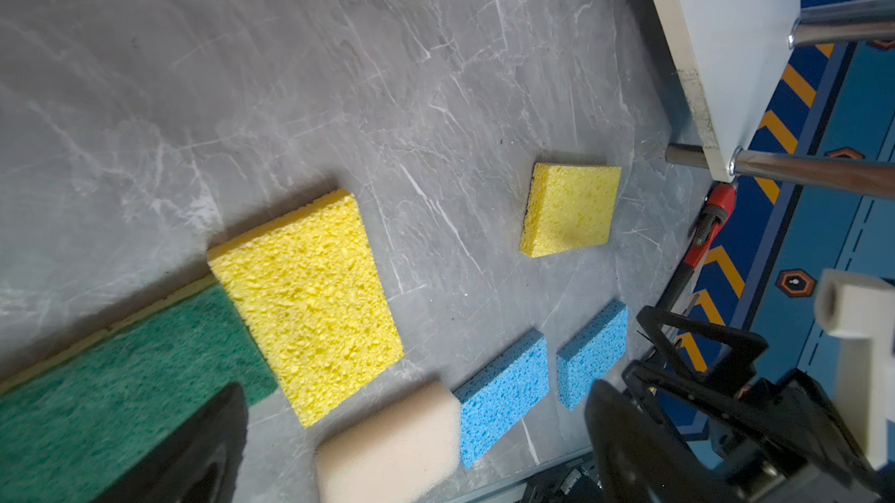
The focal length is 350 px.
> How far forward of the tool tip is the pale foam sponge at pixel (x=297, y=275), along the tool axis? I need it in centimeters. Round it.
~9cm.
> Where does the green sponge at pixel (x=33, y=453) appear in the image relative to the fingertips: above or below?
Below.
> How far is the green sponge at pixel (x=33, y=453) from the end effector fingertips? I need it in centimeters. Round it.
~16cm.
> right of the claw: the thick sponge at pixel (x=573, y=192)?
Yes.
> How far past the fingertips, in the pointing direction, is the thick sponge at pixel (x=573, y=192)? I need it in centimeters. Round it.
~22cm.
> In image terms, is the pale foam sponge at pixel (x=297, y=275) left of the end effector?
Yes.
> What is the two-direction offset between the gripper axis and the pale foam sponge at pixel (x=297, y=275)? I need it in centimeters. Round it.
6cm left, then 3cm down.
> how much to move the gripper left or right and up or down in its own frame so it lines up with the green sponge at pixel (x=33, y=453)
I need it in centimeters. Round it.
15cm left, then 6cm down.
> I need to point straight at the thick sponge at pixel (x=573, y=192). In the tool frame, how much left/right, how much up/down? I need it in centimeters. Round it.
14cm right, then 4cm down.
